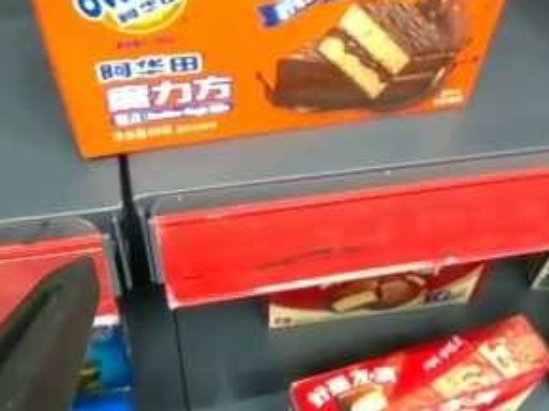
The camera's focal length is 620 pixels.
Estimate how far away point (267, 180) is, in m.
0.26
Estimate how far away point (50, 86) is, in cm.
29.5
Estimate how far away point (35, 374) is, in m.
0.09
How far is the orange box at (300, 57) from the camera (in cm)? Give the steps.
Actual size ≈ 17.2 cm
Endpoints: (52, 57), (481, 57)
Apparent size = 481 - 52 = 429 px
Depth = focal length * actual size / apparent size = 620 * 17.2 / 429 = 24.9 cm
